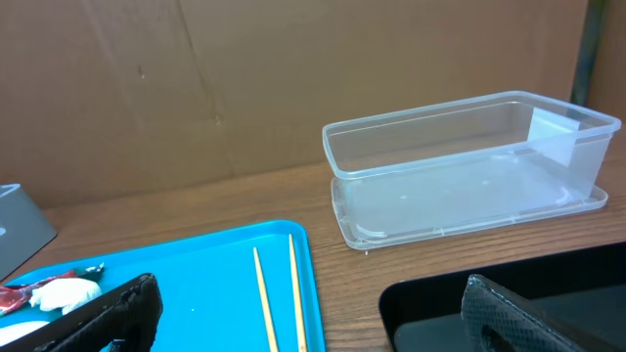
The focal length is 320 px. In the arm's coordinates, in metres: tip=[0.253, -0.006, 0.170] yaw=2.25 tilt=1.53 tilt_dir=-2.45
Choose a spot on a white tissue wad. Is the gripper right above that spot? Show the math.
White tissue wad: pixel (66, 293)
Spot straight below the gripper: below the image
Gap right in the image ≈ -0.304 m
Gap up in the image ≈ 0.180 m
Image right, in the arm's axes = (cos(yaw), sin(yaw)) = (cos(2.25), sin(2.25)) = (-0.628, 0.778)
Image up, in the arm's axes = (-sin(yaw), cos(yaw)) = (-0.778, -0.628)
Move = gap right * image right + gap up * image up = -0.304 * (-0.628, 0.778) + 0.180 * (-0.778, -0.628) = (0.051, -0.350) m
Goal = tip + move = (0.253, -0.006) + (0.051, -0.350) = (0.304, -0.356) m
Distance to move = sqrt(0.051^2 + (-0.350)^2) = 0.354 m
Lined up (within 0.02 m)? 0.354 >= 0.02, so no
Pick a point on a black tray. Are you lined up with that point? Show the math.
Black tray: pixel (572, 282)
Spot straight below the gripper: below the image
Gap right in the image ≈ 0.202 m
Gap up in the image ≈ 0.137 m
Image right, in the arm's axes = (cos(yaw), sin(yaw)) = (cos(2.25), sin(2.25)) = (-0.628, 0.778)
Image up, in the arm's axes = (-sin(yaw), cos(yaw)) = (-0.778, -0.628)
Move = gap right * image right + gap up * image up = 0.202 * (-0.628, 0.778) + 0.137 * (-0.778, -0.628) = (-0.233, 0.071) m
Goal = tip + move = (0.253, -0.006) + (-0.233, 0.071) = (0.020, 0.065) m
Distance to move = sqrt((-0.233)^2 + 0.071^2) = 0.244 m
Lined up (within 0.02 m)? 0.244 >= 0.02, so no
